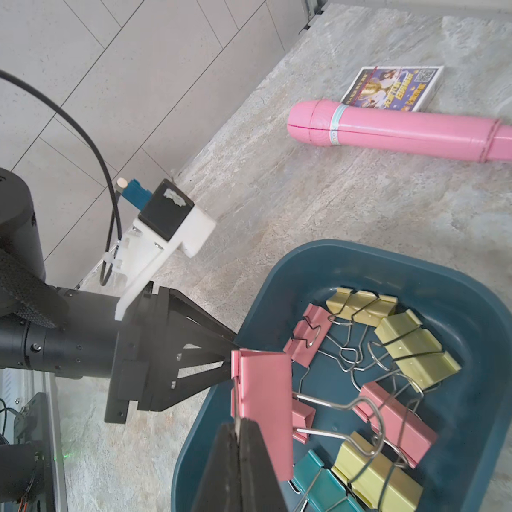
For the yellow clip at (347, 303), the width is 26 millimeters.
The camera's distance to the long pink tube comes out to 314 millimeters.
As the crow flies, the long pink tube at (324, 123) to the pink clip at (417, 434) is 281 millimeters.
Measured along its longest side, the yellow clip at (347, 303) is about 50 millimeters.
